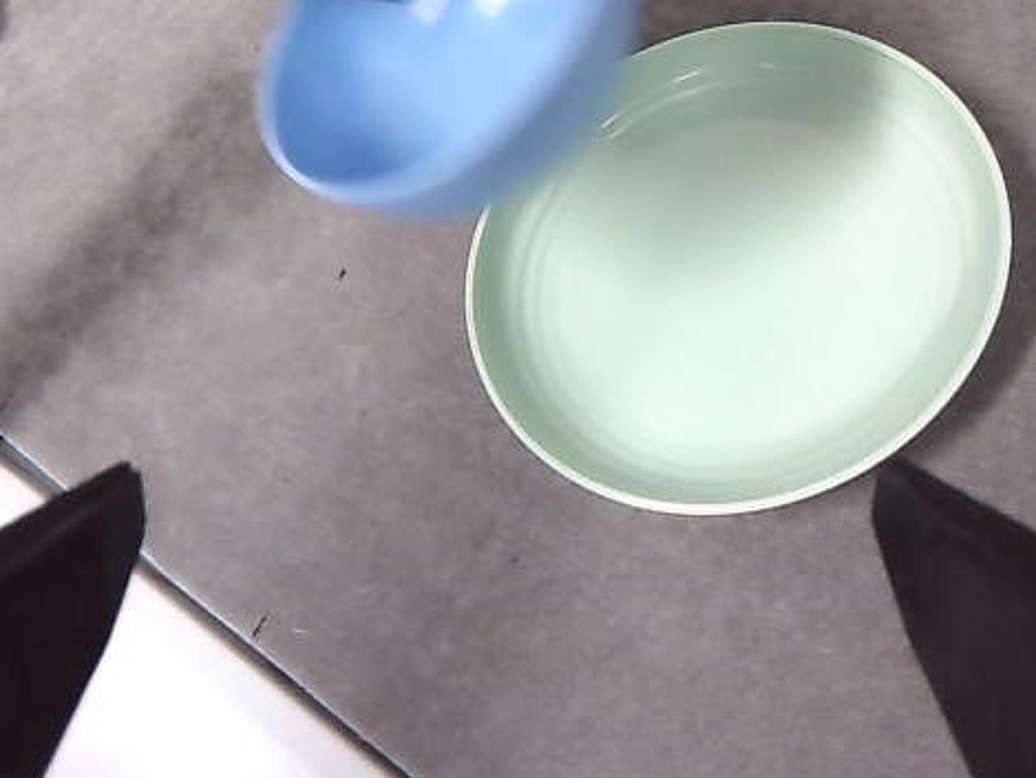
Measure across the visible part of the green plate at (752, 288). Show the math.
Actual size ≈ 19.4 cm
Edge pixels: (561, 472), (934, 76)
Size in pixels = √((934 − 561)² + (472 − 76)²) = 544 px
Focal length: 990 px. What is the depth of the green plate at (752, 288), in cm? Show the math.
Distance = focal length × actual size / size in pixels = 990 × 19.4 / 544 = 35.3 cm
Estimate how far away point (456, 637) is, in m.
0.368
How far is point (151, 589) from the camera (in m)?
0.435
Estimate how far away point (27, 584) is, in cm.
9.8
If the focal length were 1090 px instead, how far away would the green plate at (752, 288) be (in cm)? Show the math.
Distance = focal length × actual size / size in pixels = 1090 × 19.4 / 544 = 38.9 cm
